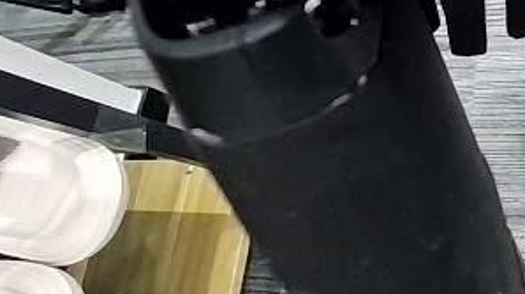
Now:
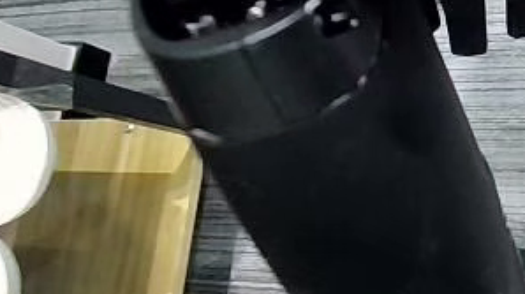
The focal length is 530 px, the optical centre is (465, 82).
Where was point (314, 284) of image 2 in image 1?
on the gripper
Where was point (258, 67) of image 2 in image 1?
on the gripper
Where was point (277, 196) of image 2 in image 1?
on the gripper
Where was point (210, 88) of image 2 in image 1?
on the gripper
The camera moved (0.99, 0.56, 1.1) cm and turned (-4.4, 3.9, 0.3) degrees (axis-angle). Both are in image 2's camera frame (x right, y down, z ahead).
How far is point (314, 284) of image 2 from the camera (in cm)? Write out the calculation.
Match in image 1: it moves with the camera, so can't triangulate
Estimated depth ≈ 9.6 cm
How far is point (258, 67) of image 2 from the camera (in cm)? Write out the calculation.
Match in image 1: it moves with the camera, so can't triangulate
Estimated depth ≈ 6.7 cm
